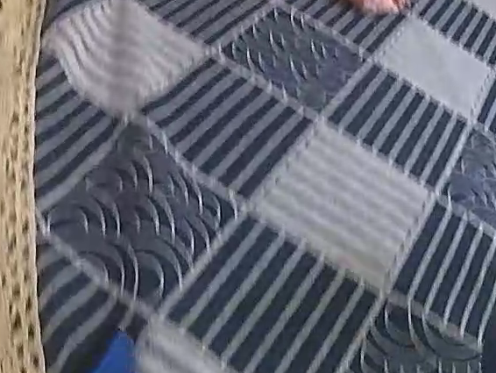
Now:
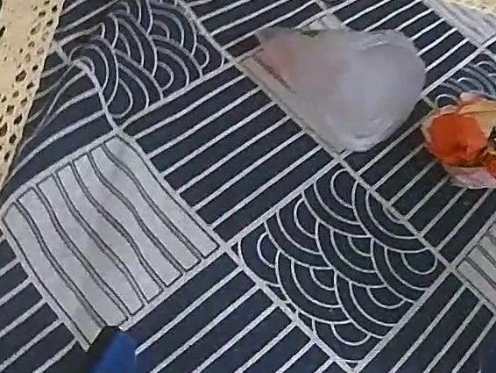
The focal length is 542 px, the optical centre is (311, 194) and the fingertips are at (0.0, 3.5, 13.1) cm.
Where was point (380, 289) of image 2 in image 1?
[325, 70]
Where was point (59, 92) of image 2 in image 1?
out of view
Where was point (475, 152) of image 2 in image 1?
out of view
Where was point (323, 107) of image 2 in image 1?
out of view
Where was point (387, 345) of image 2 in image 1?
[339, 104]
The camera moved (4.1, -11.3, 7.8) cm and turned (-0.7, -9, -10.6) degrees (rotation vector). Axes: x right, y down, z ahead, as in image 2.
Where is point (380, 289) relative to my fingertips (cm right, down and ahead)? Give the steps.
Same point in image 1: (325, 70)
Lens distortion: small
Without the rotation = (325, 70) rotated by (0.7, 9, 10.6) degrees = (435, 73)
Parallax in y = 73 − 289 = -216 px
Pixels from centre = 73 − 194 = -121 px
Depth = (focal length × move down − pixels from centre × move ahead) ÷ parallax = (542 × (-11.3) − (-121) × 7.8) ÷ (-216) = (-6124.6 − (-943.8)) ÷ (-216) = -5180.8 ÷ (-216) = 24.0 cm
Right of the camera = (x − centre x) × depth ÷ focal length = (380 − 311) × 24.0 ÷ 542 = 3.1 cm
Down from the camera = (y − centre y) × depth ÷ focal length = (289 − 194) × 24.0 ÷ 542 = 4.2 cm
From the fingertips = (right, down, depth) − fingertips = (3.1, 4.2, 24.0) − (0.0, 3.5, 13.1) = (3.1, 0.7, 10.9) cm
Would closing now pinch that exact spot? no
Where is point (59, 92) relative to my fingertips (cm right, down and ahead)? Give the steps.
Same point in image 1: out of view, so can't triangulate
Estimated depth ≈ 23.0 cm
Right of the camera ≈ -11.8 cm
Down from the camera ≈ -4.8 cm
From the fingertips = (right, down, depth) − fingertips = (-11.8, -4.8, 23.0) − (0.0, 3.5, 13.1) = (-11.8, -8.3, 9.9) cm
Would closing now pinch that exact spot? no
